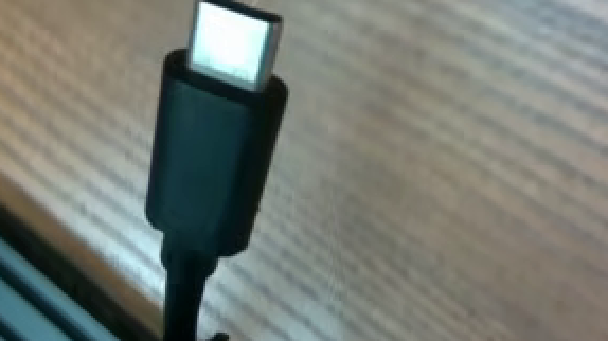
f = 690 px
- Which has the larger depth value, the surface at [469, 240] or the surface at [221, 92]?
= surface at [469, 240]
- Compute the depth of the surface at [354, 267] in camera coordinates. (in metres) Number only.
= 0.248
- How far back from the lens is the surface at [327, 162]? (in metres) Number only.
= 0.241
- Please report the distance between the lens and the surface at [566, 159]. (in metres) Number only.
= 0.231
- What distance separates the surface at [138, 30] from the camera? (in metres) Number only.
= 0.241
